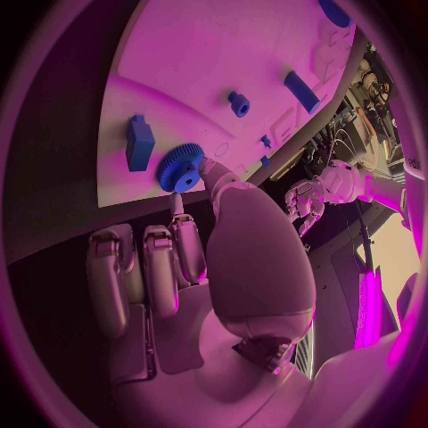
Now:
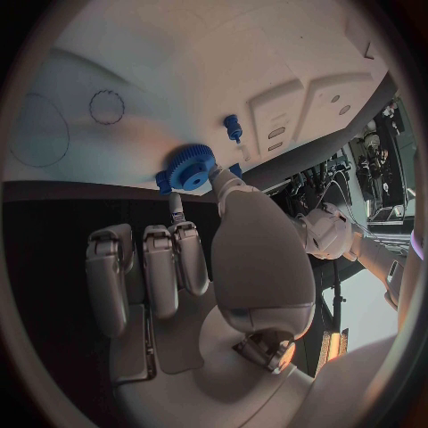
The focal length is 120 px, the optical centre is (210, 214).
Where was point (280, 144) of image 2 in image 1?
[288, 134]
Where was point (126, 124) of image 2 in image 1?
[224, 153]
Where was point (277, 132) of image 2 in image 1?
[286, 131]
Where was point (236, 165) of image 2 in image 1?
[264, 156]
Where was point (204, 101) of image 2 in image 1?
[254, 134]
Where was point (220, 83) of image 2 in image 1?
[261, 126]
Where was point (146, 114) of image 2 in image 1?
[233, 147]
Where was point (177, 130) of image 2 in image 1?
[241, 150]
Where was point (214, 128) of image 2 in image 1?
[256, 143]
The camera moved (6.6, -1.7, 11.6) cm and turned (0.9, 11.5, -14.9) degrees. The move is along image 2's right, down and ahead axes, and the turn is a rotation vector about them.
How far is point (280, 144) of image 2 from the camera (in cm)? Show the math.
Match in image 1: (288, 134)
Lens distortion: too large to triangulate
Depth ~ 15.6 cm
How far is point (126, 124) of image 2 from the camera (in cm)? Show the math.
Match in image 1: (224, 153)
Lens distortion: too large to triangulate
Depth ~ 6.6 cm
